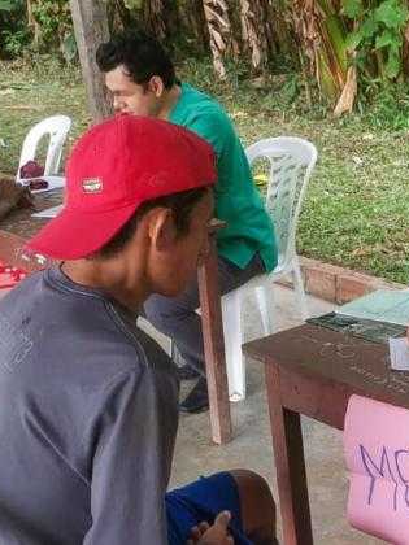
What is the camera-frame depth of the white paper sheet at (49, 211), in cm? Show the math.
Edges: (31, 216), (62, 205)
Real span parallel to the image plane ≈ 12.3 cm
Span in the image = √((62 − 31)² + (216 − 205)²) = 33 px
Focal length ≈ 930 px
Distance from the camera = focal length × real span / span in the image = 930 × 12.3 / 33 = 346.6 cm
